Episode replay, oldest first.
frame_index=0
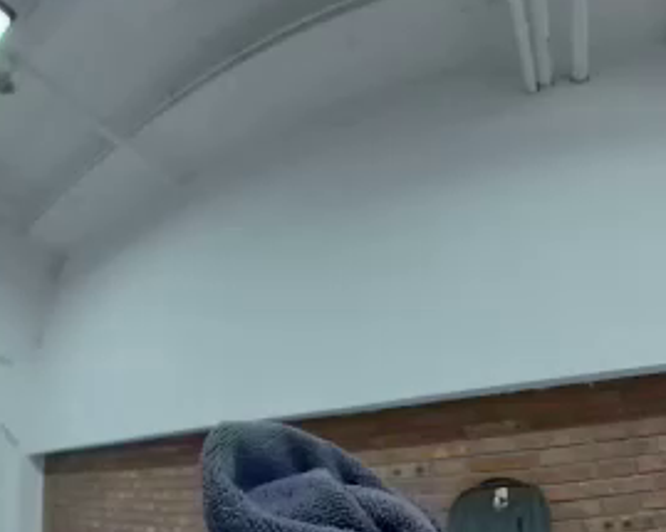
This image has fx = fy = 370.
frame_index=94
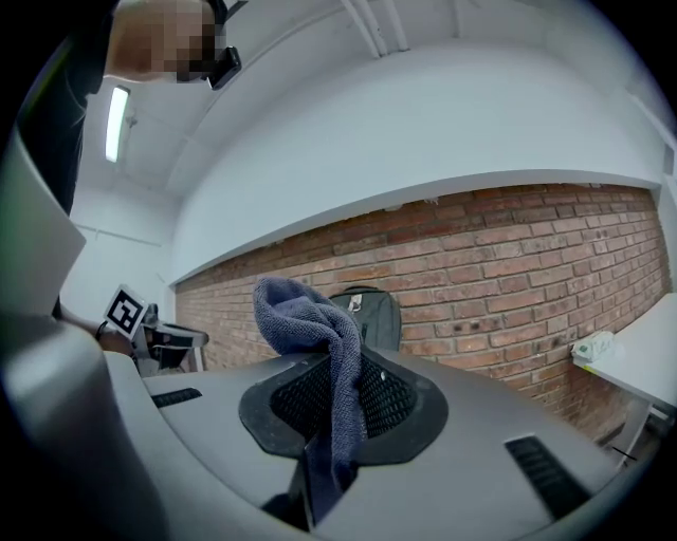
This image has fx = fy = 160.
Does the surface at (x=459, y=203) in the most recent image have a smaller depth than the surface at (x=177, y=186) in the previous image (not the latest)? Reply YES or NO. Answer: YES
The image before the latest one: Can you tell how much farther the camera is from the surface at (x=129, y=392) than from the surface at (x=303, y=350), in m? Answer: 0.48 m
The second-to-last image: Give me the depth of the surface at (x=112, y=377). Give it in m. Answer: 2.06 m
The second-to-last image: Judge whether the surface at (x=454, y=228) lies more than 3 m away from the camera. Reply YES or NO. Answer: NO
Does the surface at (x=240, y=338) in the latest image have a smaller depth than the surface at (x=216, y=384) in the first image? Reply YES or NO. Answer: YES
